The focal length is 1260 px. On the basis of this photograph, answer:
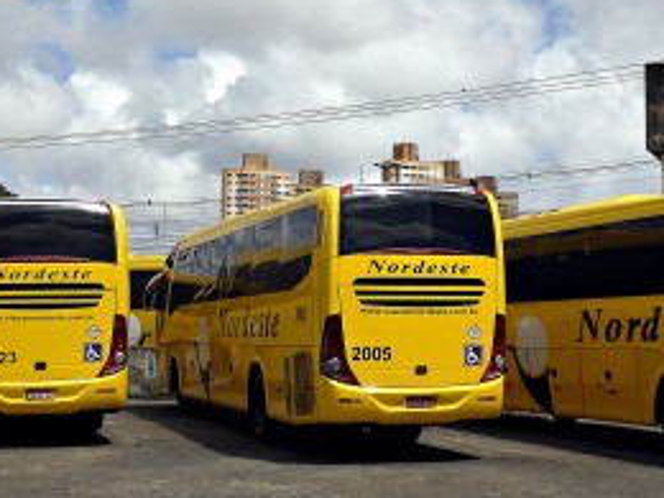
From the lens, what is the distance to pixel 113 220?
17198 mm

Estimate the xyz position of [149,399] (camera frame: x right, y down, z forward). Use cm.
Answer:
(-420, 346, 2887)

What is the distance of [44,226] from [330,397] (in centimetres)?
486

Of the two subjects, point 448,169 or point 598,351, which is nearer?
point 598,351

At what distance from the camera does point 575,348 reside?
18.1 metres

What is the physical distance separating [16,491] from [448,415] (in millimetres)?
5247

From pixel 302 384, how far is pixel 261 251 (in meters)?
2.73

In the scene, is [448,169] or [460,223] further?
[448,169]

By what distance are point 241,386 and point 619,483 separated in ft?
22.8

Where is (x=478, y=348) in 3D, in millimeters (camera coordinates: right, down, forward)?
(1761, 1195, 15189)

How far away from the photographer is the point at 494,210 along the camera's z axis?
15.7 meters

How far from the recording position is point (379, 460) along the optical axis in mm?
15215

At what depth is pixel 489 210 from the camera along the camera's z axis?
15.6 meters

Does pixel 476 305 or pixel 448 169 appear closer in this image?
pixel 476 305

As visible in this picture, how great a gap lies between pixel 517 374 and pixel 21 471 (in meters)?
8.67

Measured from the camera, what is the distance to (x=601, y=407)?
17.5 metres

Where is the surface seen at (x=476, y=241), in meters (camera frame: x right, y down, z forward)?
(1.77, -0.10, 15.47)

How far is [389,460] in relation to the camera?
15.3 m

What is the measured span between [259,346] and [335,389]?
9.67 ft

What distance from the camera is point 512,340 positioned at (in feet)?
65.4

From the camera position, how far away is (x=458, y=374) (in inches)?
593
